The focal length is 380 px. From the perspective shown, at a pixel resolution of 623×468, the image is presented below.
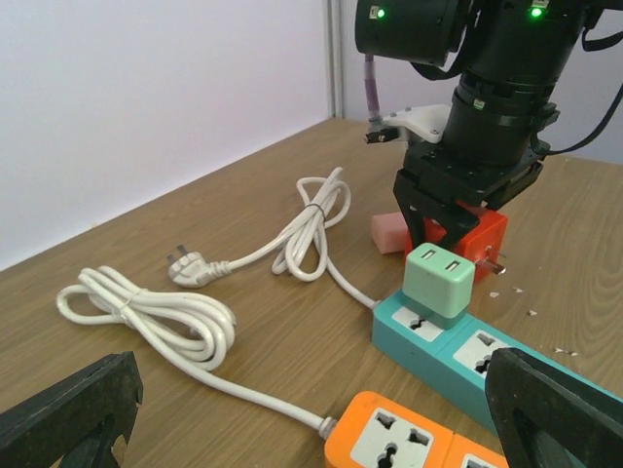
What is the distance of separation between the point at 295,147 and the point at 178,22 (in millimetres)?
248

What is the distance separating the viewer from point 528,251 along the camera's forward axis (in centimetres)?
37.1

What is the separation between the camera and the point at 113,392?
0.085 metres

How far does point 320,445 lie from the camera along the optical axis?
9.05 inches

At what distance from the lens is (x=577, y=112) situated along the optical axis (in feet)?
1.795

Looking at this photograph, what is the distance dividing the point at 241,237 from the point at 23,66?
0.282m

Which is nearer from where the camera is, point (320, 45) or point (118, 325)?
point (118, 325)

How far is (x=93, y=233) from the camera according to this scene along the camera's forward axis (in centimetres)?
46.1

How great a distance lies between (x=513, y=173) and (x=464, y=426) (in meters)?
0.168

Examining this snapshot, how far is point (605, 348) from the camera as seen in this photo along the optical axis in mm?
272

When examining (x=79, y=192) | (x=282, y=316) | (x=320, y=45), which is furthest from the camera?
(x=320, y=45)

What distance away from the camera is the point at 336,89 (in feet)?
2.589

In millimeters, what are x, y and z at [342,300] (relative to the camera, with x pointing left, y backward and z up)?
(-28, -332, -54)

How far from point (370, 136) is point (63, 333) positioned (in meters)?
0.312

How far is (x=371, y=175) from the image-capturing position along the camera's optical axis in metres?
0.534

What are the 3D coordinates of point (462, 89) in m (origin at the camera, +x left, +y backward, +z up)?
(-0.098, -0.244, 0.096)

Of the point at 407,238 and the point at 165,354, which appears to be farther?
the point at 407,238

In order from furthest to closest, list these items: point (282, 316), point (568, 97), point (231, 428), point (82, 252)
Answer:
point (568, 97), point (82, 252), point (282, 316), point (231, 428)

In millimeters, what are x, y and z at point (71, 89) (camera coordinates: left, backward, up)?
(270, -427, 168)

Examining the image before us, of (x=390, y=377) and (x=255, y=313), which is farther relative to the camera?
(x=255, y=313)

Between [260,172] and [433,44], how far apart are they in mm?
382

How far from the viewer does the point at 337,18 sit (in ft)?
2.369

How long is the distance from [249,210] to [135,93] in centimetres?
21.0
